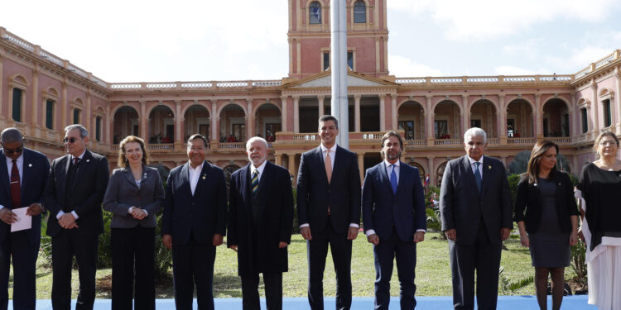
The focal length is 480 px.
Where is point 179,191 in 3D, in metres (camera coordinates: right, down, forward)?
(-1.26, 0.35, 4.65)

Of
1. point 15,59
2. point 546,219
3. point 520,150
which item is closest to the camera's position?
point 546,219

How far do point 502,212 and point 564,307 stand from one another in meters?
1.49

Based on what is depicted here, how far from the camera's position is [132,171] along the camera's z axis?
15.4 ft

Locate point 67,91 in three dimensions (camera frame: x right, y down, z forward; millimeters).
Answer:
(-13986, -3669, 27828)

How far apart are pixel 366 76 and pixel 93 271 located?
93.7 feet

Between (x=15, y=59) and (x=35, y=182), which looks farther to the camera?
(x=15, y=59)

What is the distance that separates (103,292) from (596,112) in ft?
101

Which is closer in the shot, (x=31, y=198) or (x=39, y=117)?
(x=31, y=198)

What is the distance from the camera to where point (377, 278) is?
462cm

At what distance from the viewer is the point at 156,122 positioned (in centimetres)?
3619

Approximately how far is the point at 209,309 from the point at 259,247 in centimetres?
75

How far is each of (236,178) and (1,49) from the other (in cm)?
2252

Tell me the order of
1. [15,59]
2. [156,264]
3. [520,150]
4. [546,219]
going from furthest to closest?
[520,150]
[15,59]
[156,264]
[546,219]

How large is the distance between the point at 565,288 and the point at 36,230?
20.2 ft

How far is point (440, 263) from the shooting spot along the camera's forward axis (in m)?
9.40

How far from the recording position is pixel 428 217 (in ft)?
40.7

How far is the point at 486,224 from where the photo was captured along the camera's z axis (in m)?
4.52

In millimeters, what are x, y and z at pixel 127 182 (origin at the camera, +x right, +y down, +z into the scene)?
(-1750, 261, 4613)

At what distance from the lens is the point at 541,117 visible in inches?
1305

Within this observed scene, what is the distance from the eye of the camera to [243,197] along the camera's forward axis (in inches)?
179

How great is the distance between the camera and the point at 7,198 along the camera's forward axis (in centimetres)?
464
